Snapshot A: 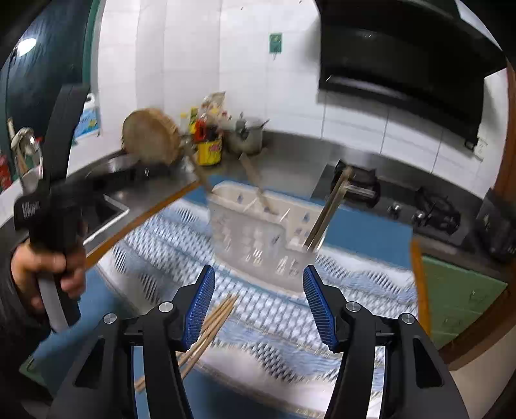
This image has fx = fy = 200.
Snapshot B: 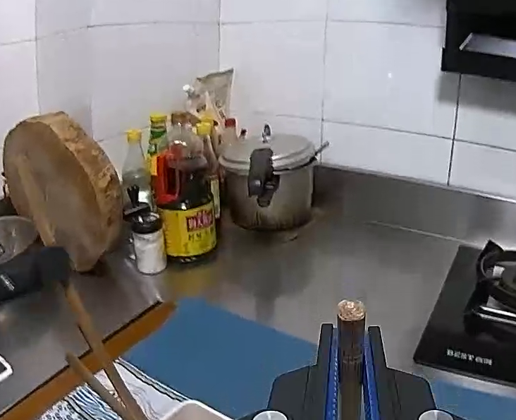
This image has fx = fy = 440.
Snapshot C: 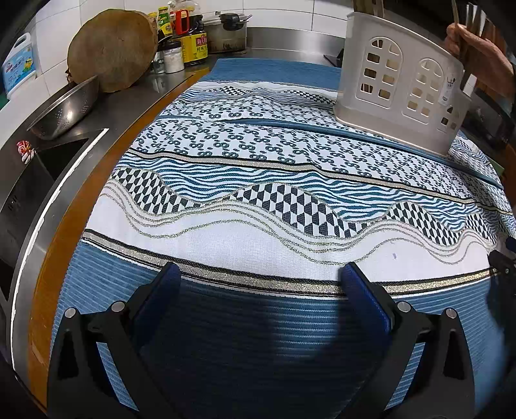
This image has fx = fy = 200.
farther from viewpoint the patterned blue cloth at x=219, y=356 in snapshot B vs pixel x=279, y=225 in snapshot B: pixel x=279, y=225 in snapshot B
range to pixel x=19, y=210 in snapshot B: 91.5 cm
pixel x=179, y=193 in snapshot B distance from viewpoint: 83.0 cm
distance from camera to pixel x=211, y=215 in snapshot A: 32.6 cm
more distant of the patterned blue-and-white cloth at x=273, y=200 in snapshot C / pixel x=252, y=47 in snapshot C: pixel x=252, y=47 in snapshot C
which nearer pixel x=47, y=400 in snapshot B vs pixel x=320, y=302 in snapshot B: pixel x=47, y=400 in snapshot B
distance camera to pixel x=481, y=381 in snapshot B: 50.8 cm
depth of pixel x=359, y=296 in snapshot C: 8.4 cm
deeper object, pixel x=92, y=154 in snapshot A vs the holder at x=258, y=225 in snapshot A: pixel x=92, y=154 in snapshot A
